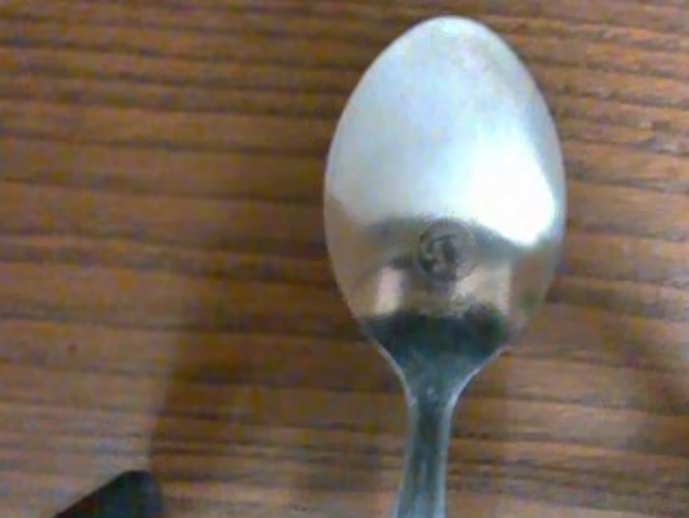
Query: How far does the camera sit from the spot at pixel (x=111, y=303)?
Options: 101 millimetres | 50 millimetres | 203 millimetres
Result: 101 millimetres
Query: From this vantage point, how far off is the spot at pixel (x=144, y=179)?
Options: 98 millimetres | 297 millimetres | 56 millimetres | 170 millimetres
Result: 98 millimetres
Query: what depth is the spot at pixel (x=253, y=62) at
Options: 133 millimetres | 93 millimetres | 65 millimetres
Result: 93 millimetres
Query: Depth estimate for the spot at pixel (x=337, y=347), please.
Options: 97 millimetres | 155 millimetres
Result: 97 millimetres
